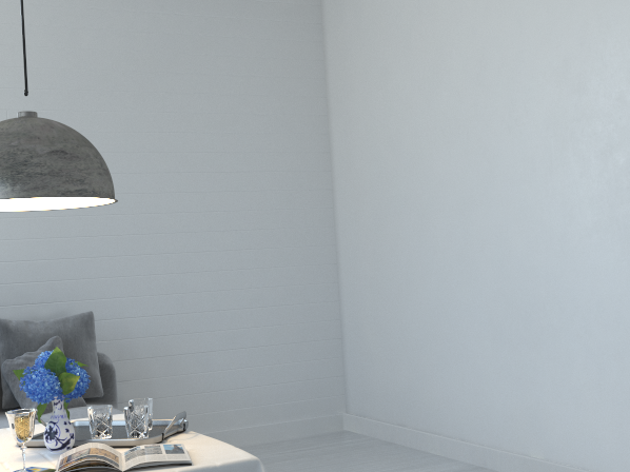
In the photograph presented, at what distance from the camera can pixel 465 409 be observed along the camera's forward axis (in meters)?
5.99

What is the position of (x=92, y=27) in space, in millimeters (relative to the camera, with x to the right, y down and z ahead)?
(-1589, -1483, 6621)

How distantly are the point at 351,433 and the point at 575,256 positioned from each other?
2791 millimetres

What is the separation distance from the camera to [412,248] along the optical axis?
21.2ft

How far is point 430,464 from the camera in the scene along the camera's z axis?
598 cm

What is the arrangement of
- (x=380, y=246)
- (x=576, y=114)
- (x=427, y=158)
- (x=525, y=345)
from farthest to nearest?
(x=380, y=246), (x=427, y=158), (x=525, y=345), (x=576, y=114)

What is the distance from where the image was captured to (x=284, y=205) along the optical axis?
7.25 m

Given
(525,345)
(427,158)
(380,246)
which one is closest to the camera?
(525,345)

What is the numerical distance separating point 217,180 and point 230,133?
0.38 m

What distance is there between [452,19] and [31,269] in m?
3.26

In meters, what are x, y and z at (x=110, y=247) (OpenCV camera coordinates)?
(-1.46, 0.08, 6.59)

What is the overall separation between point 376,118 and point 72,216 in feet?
7.49

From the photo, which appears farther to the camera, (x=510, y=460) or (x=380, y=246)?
(x=380, y=246)

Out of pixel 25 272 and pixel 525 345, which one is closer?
pixel 525 345

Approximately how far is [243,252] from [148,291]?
806 mm

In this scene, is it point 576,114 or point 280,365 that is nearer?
point 576,114

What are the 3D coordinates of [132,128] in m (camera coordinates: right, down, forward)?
(-1.32, -0.78, 6.72)

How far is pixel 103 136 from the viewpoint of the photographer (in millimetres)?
6618

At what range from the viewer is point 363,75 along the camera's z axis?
22.8ft

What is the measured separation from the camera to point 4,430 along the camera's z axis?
3840 mm

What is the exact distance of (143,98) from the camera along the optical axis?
6771 mm

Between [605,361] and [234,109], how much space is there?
3459 mm

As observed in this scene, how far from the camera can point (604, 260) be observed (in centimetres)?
488
